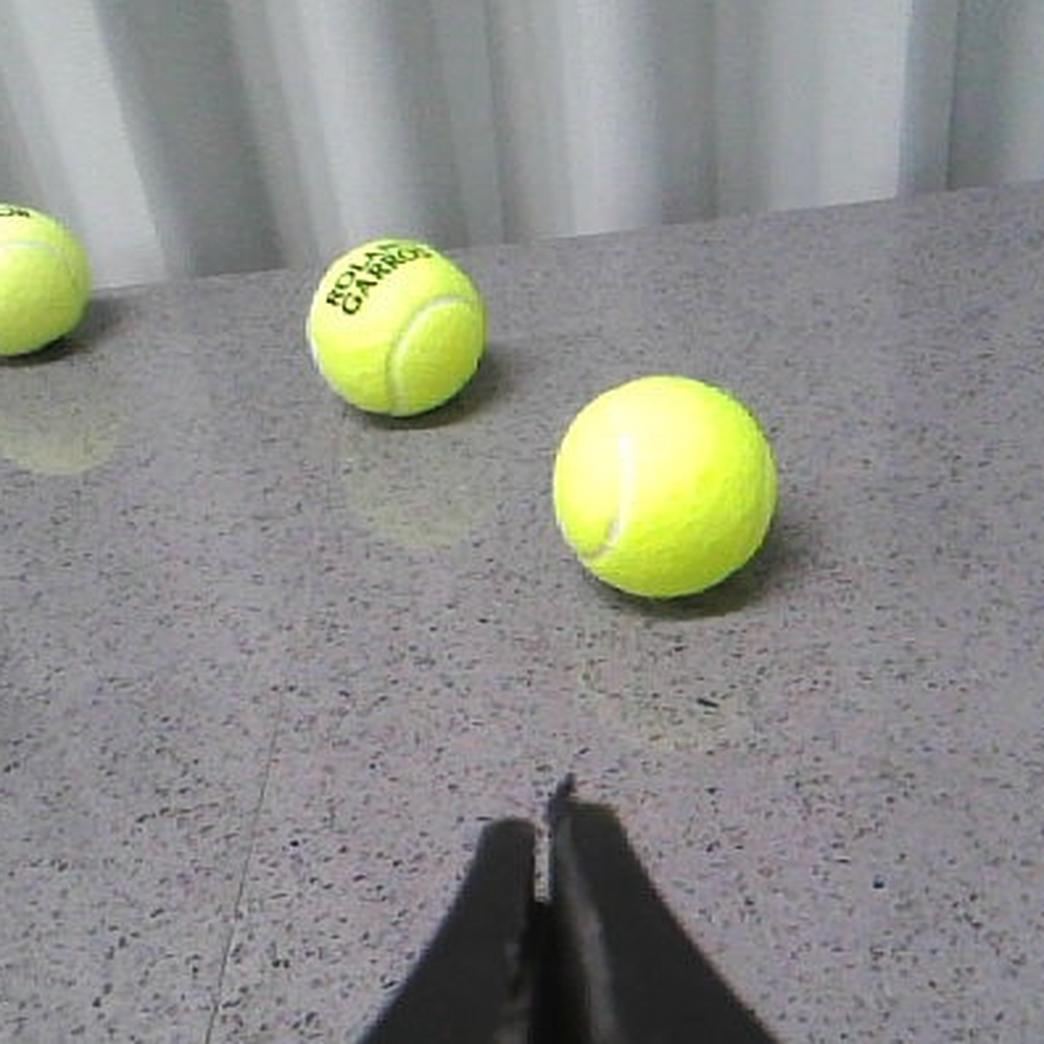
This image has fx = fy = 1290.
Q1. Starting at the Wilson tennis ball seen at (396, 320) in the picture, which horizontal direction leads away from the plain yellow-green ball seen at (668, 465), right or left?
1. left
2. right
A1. 1

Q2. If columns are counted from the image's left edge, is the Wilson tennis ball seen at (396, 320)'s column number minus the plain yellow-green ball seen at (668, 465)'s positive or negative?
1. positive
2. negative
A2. 2

